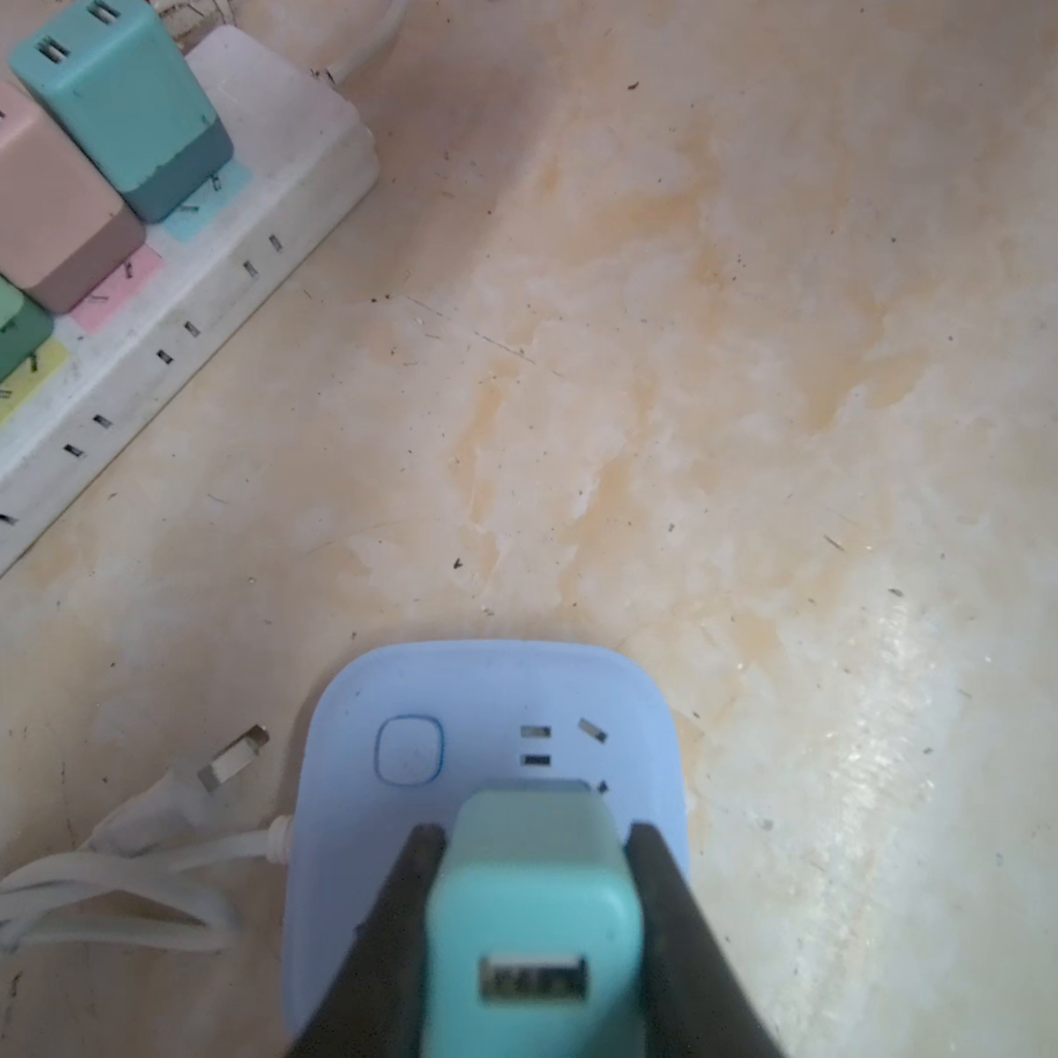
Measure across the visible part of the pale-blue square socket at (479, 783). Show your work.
Physical size ≈ 10.1 cm
Opposite edges: (292, 856), (669, 710)
Size in the image = sqrt((669 - 292)^2 + (856 - 710)^2) = 404 px
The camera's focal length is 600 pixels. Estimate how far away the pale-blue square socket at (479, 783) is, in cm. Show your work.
Depth = focal length * physical size / size in the image = 600 * 10.1 / 404 = 15.0 cm
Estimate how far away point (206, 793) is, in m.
0.180
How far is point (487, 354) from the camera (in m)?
0.216
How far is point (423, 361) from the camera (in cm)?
21.7
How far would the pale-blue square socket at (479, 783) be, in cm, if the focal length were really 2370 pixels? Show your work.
Depth = focal length * physical size / size in the image = 2370 * 10.1 / 404 = 59.2 cm
